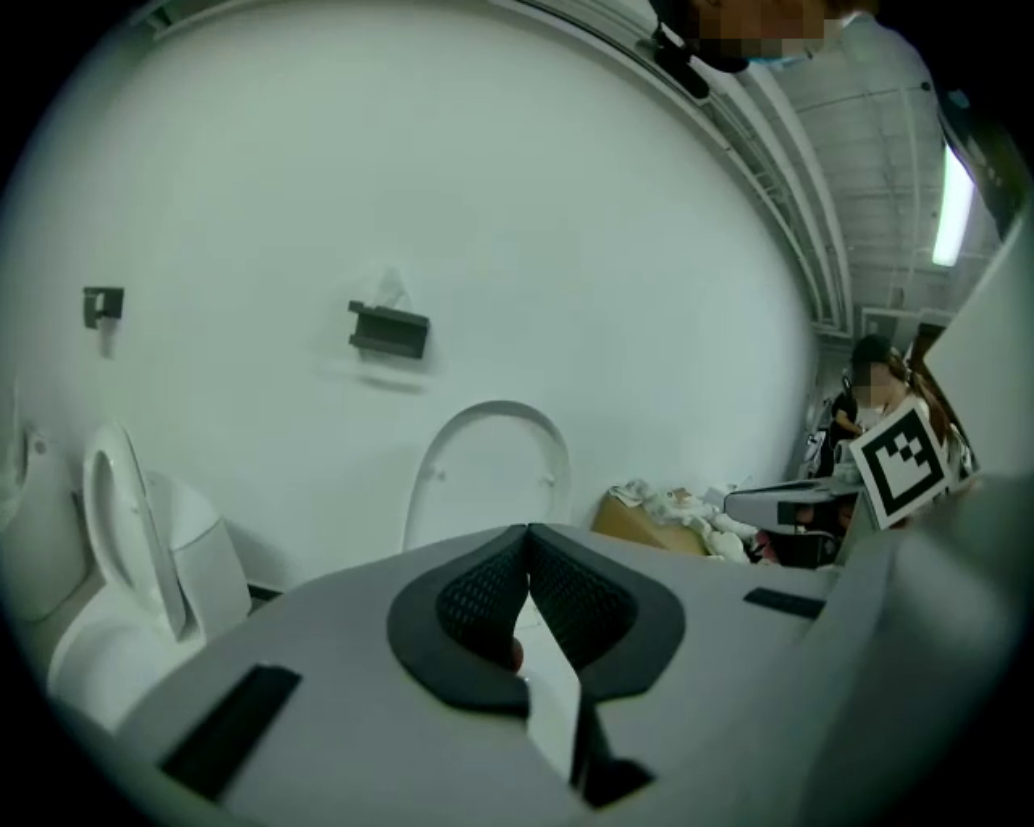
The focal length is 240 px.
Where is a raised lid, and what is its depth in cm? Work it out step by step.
Location: (485, 470)
Edges: (415, 481), (568, 453)
Size in pixels = √((568 - 415)² + (481 - 453)²) = 156 px
True size ≈ 33.1 cm
Depth = focal length × true size / size in pixels = 240 × 33.1 / 156 = 50.9 cm
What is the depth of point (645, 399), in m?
0.82
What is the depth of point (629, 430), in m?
0.83
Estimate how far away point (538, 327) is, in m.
0.63
